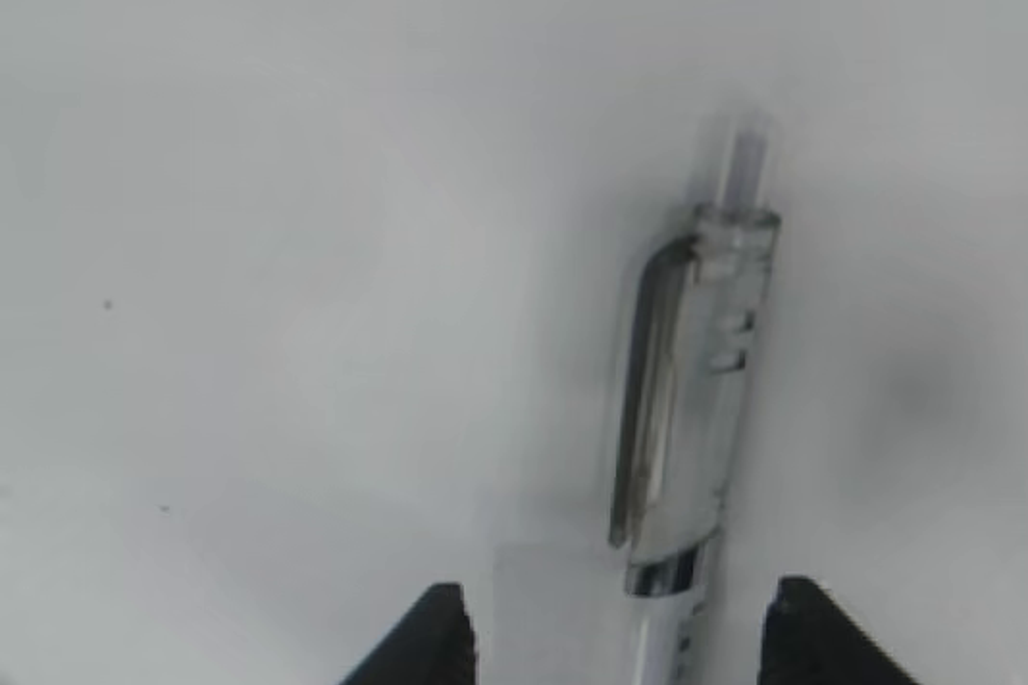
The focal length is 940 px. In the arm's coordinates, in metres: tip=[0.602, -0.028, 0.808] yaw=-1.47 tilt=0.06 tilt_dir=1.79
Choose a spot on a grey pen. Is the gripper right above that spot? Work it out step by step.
Grey pen: pixel (678, 562)
Where the gripper would land: (613, 567)
Error right in the picture ≈ 0.009 m
Error up in the picture ≈ 0.002 m
Picture right, in the arm's axes = (cos(yaw), sin(yaw)) = (cos(-1.47), sin(-1.47)) = (0.101, -0.995)
Picture up, in the arm's axes = (-sin(yaw), cos(yaw)) = (0.995, 0.101)
Move = error right * picture right + error up * picture up = 0.009 * (0.101, -0.995) + 0.002 * (0.995, 0.101) = (0.003, -0.009) m
Target = tip + move = (0.602, -0.028) + (0.003, -0.009) = (0.605, -0.037) m
Length of the move = sqrt(0.003^2 + (-0.009)^2) = 0.009 m
Lined up (within 0.02 m)? 0.009 < 0.02, so yes
